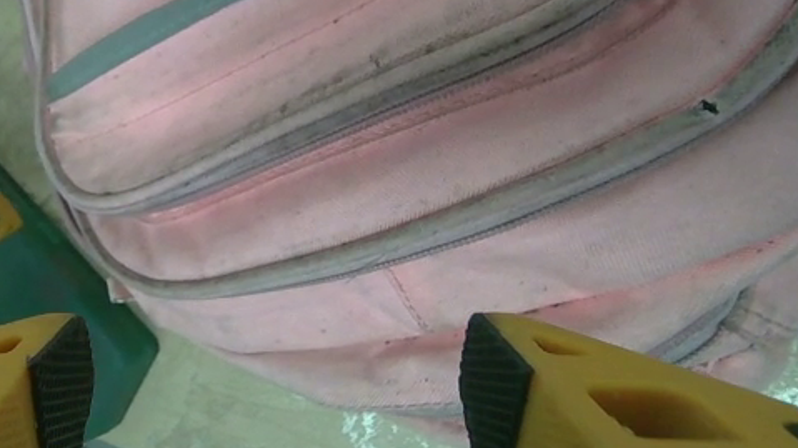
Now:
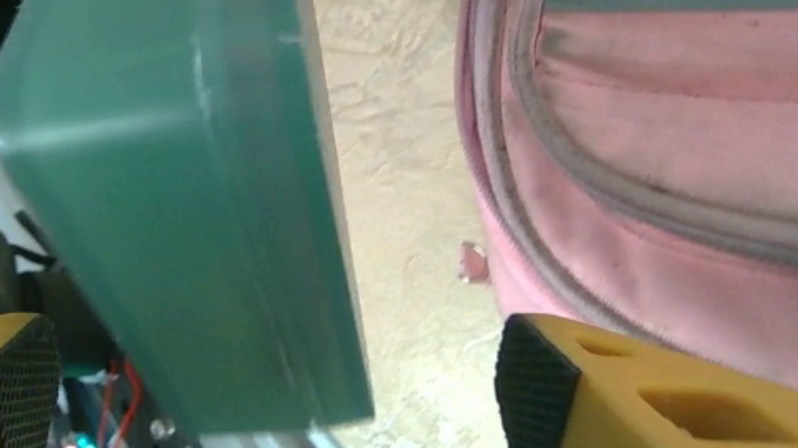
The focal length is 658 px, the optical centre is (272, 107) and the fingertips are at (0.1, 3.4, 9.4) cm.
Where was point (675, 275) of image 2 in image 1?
[213, 224]
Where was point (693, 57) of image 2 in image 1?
[141, 89]
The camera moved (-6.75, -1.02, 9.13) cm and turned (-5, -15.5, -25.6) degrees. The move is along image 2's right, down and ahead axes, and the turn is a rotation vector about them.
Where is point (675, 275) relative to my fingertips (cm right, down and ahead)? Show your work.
Match in image 1: (213, 224)
Lens distortion: small
With the camera's turn undone = (213, 224) rotated by (5, 15.5, 25.6) degrees = (354, 170)
Parallax in x = 354 - 675 = -321 px
Pixels from centre = 354 - 272 = 82 px
Depth = (focal length * move right - pixels from centre * move ahead) / parallax = (658 * (-6.75) - 82 * 9.13) / (-321) = (-4441.5 - 748.66) / (-321) = -5190.16 / (-321) = 16.2 cm
Right of the camera = (x - centre x) * depth / focal length = (675 - 272) * 16.2 / 658 = 9.9 cm
Down from the camera = (y - centre y) * depth / focal length = (275 - 107) * 16.2 / 658 = 4.1 cm
Offset = (right, down, depth) - fingertips = (9.9, 4.1, 16.2) - (0.1, 3.4, 9.4) = (9.8, 0.7, 6.8) cm
Would the fingertips close on that exact spot? no
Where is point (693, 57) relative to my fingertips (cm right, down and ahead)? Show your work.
Match in image 1: (141, 89)
Lens distortion: small
With the camera's turn undone = (141, 89) rotated by (5, 15.5, 25.6) degrees = (348, 18)
Parallax in x = 348 - 693 = -345 px
Pixels from centre = 348 - 272 = 76 px
Depth = (focal length * move right - pixels from centre * move ahead) / parallax = (658 * (-6.75) - 76 * 9.13) / (-345) = (-4441.5 - 693.88) / (-345) = -5135.38 / (-345) = 14.9 cm
Right of the camera = (x - centre x) * depth / focal length = (693 - 272) * 14.9 / 658 = 9.5 cm
Down from the camera = (y - centre y) * depth / focal length = (57 - 107) * 14.9 / 658 = -1.1 cm
Offset = (right, down, depth) - fingertips = (9.5, -1.1, 14.9) - (0.1, 3.4, 9.4) = (9.4, -4.5, 5.5) cm
Would the fingertips close on that exact spot? no
